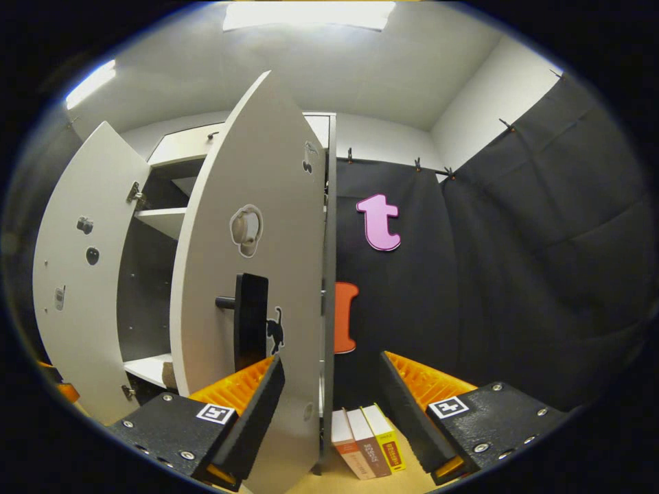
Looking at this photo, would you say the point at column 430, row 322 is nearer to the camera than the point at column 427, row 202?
Yes

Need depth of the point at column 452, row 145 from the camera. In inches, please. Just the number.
60.1

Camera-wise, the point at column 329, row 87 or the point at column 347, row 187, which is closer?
point at column 347, row 187

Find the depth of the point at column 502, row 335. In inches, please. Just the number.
23.9

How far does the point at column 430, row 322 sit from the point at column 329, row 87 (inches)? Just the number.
87.0

